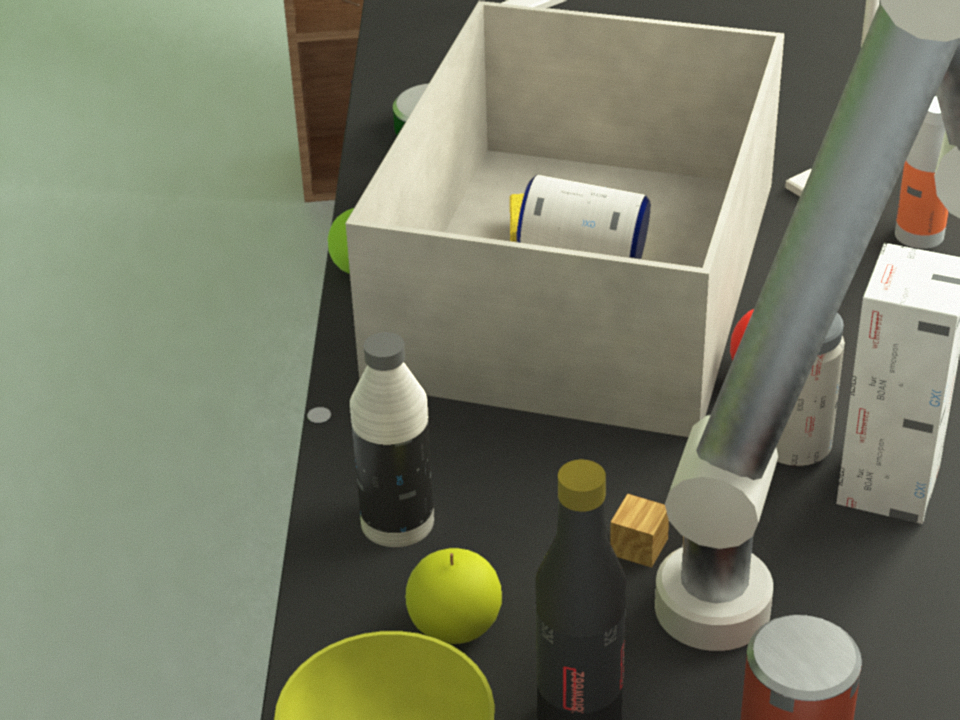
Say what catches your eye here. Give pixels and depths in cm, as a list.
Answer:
- bottle (919, 187): 168.5 cm

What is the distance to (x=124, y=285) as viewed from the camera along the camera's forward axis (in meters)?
3.05

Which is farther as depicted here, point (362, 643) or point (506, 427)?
point (506, 427)

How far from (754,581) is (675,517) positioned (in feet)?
0.36

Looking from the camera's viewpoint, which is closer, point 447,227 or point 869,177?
point 869,177

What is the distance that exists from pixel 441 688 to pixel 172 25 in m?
2.73

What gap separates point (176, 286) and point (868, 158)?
211.3cm

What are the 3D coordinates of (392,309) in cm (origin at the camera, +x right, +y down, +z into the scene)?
(-7.4, -4.2, 152.3)

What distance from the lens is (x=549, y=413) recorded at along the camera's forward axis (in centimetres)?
154.6

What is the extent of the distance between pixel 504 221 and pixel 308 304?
4.115ft

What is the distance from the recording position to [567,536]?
1.16m

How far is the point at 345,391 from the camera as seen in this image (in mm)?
1579

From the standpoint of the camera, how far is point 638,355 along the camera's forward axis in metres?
1.48

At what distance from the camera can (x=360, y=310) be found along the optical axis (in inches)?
60.38

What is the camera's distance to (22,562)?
253.2 cm

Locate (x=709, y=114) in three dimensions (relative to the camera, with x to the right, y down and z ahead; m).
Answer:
(0.226, -0.241, 1.780)

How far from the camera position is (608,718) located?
1.25m

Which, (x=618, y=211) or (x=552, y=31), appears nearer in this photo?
(x=618, y=211)
